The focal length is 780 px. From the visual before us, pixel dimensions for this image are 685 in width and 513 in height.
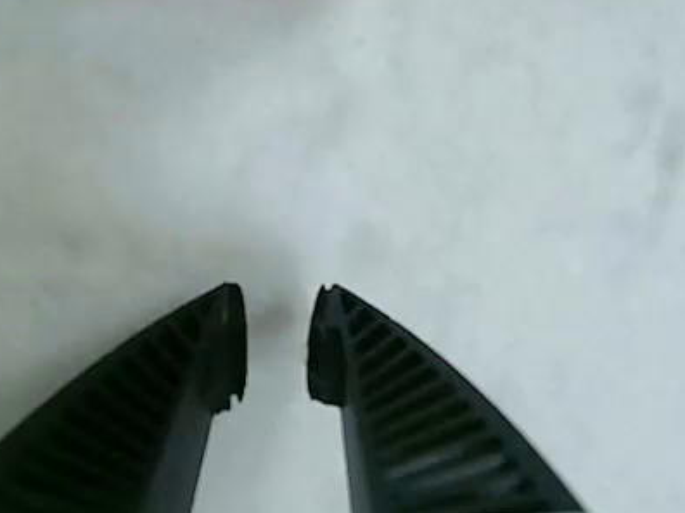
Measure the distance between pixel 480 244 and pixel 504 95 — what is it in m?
0.030

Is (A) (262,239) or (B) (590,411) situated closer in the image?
(A) (262,239)

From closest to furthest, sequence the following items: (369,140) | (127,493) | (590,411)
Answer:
(127,493) → (369,140) → (590,411)

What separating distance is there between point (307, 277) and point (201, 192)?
0.084 ft

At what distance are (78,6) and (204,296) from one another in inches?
2.05

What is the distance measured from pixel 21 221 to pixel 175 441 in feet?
0.163

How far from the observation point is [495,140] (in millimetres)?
158

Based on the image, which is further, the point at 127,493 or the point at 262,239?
the point at 262,239

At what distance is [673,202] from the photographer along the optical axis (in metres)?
0.179

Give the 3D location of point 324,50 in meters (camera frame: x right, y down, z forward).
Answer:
(-0.003, -0.038, 0.141)

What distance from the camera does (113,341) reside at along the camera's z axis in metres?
0.133

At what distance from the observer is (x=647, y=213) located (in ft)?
0.578

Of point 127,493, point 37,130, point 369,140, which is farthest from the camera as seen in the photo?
point 369,140

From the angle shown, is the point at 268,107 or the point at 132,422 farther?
the point at 268,107

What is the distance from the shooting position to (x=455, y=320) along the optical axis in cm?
16.0

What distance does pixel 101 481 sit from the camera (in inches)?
3.50

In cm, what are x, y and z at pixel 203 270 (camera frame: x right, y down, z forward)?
(-2.5, 0.3, 13.8)

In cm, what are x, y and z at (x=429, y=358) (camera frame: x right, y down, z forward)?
(1.2, 1.4, 11.3)

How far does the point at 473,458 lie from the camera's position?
0.316ft

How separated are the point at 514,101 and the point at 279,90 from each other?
0.050 metres

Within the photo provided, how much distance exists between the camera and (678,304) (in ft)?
0.600

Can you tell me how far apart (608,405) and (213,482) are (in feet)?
0.289

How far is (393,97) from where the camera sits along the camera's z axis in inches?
5.83
